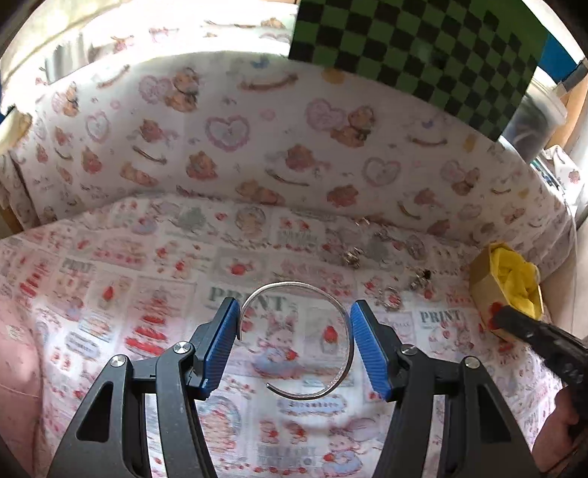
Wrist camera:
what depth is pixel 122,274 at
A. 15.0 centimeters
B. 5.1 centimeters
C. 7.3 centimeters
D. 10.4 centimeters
A
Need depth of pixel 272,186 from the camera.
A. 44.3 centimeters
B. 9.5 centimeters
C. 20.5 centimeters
C
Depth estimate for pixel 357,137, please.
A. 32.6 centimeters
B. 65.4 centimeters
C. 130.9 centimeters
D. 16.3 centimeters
D
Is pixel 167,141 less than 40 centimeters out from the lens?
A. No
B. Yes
B
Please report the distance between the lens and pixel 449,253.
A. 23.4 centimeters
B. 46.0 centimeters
A
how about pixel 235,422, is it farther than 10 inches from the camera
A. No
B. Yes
A
